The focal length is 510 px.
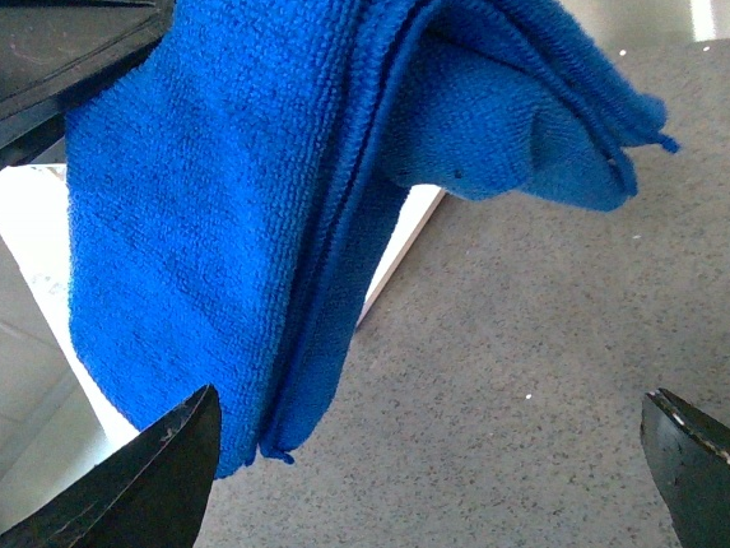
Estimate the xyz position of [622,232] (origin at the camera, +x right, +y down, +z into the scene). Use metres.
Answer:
(0.198, -0.032, 0.384)

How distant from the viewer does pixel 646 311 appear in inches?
13.19

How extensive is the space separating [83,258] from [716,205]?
1.282 feet

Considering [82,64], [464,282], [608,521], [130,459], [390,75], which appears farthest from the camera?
[464,282]

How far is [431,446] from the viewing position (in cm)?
37.0

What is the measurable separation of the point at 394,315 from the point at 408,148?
355 millimetres

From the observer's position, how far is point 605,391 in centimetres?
31.9

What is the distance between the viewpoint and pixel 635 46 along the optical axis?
51.2 cm

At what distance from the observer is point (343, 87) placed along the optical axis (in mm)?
110

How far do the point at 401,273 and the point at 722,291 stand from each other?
0.271m

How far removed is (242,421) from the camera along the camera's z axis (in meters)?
0.164

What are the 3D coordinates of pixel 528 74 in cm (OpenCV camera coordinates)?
(3.9, -4.7, 12.0)

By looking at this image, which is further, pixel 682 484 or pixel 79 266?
pixel 79 266

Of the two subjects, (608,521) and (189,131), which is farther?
(608,521)

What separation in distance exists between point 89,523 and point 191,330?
0.313ft

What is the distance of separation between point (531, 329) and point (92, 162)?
1.042 ft

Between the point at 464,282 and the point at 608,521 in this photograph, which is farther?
the point at 464,282

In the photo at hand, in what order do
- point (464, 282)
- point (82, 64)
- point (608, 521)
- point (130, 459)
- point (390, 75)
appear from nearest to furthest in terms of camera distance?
point (130, 459), point (390, 75), point (82, 64), point (608, 521), point (464, 282)

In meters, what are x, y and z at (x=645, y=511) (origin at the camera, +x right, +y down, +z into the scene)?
(0.154, 0.131, 0.269)

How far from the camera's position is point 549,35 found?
11.4 centimetres

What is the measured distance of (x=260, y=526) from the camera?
418 mm

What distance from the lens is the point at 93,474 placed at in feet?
0.242

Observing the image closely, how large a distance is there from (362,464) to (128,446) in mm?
340
